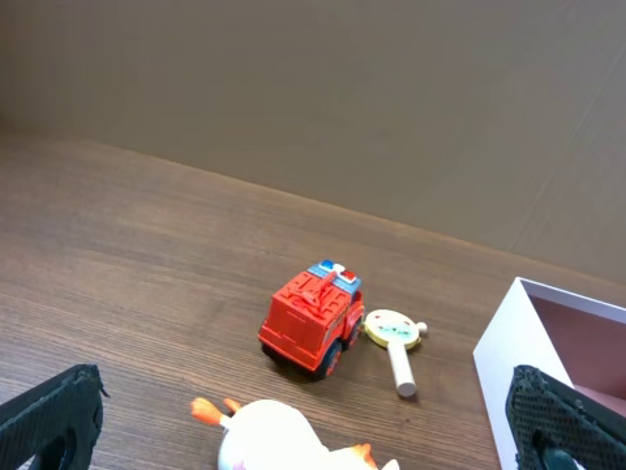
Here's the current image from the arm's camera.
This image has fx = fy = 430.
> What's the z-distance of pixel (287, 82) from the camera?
roughly 55.8 cm
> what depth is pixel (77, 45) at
roughly 56.7 cm
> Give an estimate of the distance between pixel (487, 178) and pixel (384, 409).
roughly 38.4 cm
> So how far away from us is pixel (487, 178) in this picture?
roughly 58.4 cm
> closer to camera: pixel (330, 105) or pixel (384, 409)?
pixel (384, 409)
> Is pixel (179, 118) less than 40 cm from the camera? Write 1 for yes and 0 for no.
0
